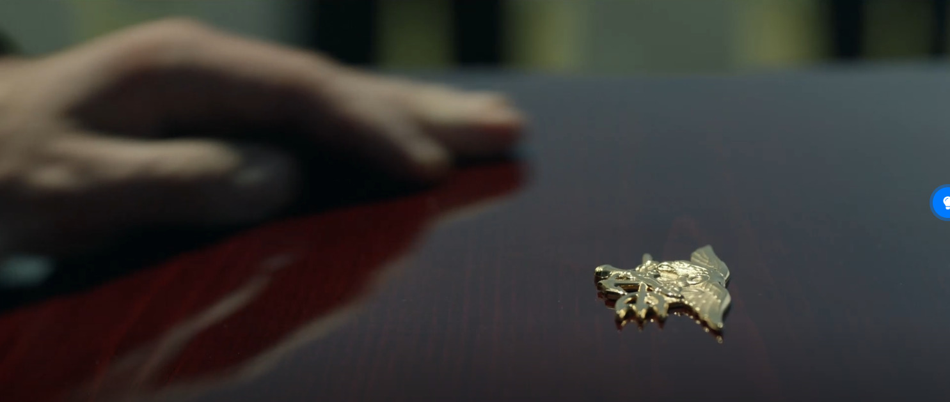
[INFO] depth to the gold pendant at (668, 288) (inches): 14
